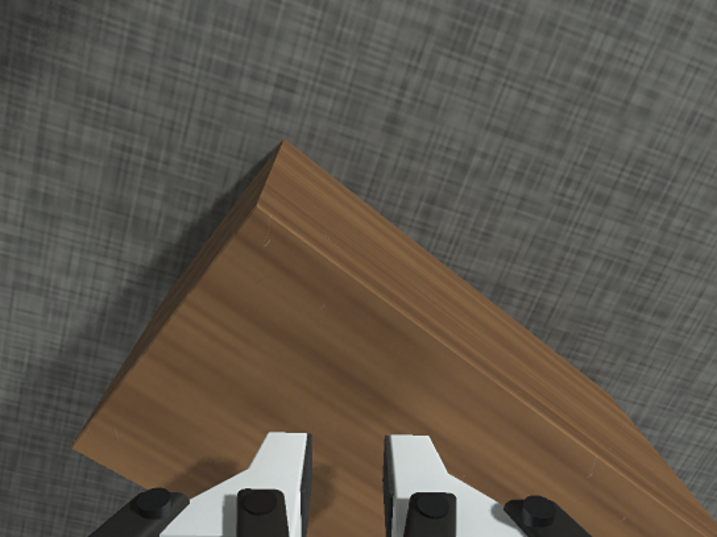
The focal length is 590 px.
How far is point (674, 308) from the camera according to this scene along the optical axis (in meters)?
0.199

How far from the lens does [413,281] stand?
0.444ft

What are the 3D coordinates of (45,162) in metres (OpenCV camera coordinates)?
(-0.091, -0.031, 0.170)

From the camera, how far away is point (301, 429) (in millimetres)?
115

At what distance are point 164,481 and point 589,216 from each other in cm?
14.4

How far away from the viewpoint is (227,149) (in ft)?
0.564

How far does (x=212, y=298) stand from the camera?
10.4cm

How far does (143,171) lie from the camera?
173mm

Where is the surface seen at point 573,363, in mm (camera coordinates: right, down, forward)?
(75, 33, 204)

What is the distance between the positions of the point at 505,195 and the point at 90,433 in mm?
131

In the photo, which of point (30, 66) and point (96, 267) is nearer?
point (30, 66)

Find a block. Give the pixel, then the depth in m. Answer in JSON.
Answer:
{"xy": [372, 367], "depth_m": 0.111}

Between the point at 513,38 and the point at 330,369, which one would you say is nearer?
the point at 330,369

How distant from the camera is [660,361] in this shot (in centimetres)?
20.6

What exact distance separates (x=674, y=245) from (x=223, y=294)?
0.154 m

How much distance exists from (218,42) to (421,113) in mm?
60

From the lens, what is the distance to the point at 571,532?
0.262 ft
